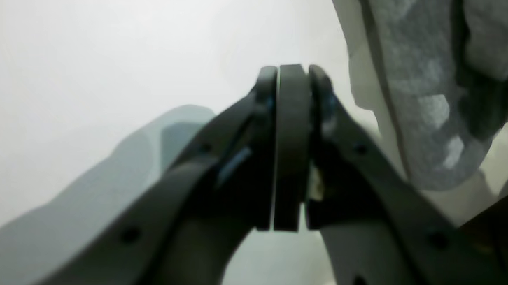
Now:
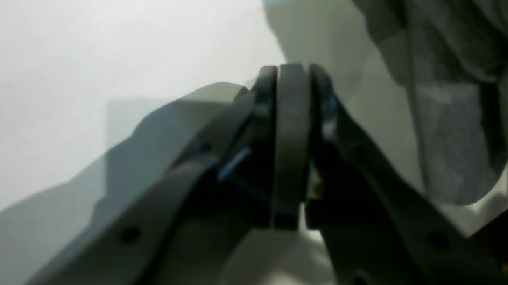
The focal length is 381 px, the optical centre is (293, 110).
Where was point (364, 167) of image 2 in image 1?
on the gripper
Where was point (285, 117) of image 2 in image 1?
on the gripper
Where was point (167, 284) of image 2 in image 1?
on the gripper
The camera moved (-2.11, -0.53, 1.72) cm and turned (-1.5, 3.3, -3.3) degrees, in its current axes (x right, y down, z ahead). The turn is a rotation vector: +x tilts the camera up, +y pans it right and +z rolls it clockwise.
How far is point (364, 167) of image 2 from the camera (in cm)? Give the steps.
Same point in image 1: it moves with the camera, so can't triangulate
Estimated depth ≈ 7.9 cm
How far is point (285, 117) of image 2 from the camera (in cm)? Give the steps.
Same point in image 1: it moves with the camera, so can't triangulate
Estimated depth ≈ 9.8 cm
